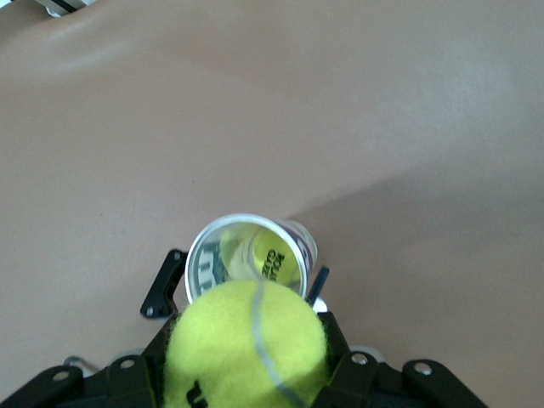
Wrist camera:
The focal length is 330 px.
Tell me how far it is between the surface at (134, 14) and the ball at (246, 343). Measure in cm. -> ~44.5 cm.
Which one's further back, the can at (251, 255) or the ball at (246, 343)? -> The can.
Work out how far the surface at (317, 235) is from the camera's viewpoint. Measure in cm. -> ~38.9 cm.
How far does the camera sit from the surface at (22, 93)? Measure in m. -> ~0.446 m.
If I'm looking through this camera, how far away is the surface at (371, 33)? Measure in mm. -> ~366 mm.
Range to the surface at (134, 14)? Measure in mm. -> ~411 mm.
